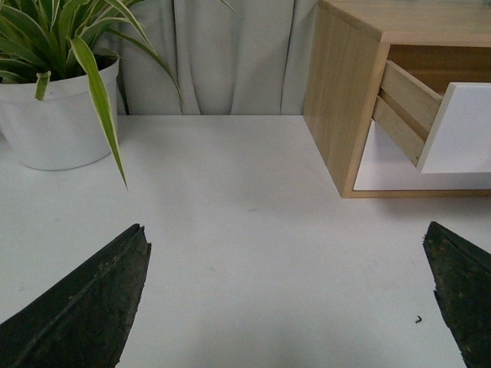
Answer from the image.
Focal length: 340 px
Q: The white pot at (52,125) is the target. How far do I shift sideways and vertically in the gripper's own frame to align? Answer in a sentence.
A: Shift 0.256m left and 0.092m down.
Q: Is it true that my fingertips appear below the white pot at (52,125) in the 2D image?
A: Yes.
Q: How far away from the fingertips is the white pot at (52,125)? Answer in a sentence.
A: That's about 0.412m.
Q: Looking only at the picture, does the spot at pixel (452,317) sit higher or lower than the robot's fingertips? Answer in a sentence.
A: The spot at pixel (452,317) is lower in the picture.
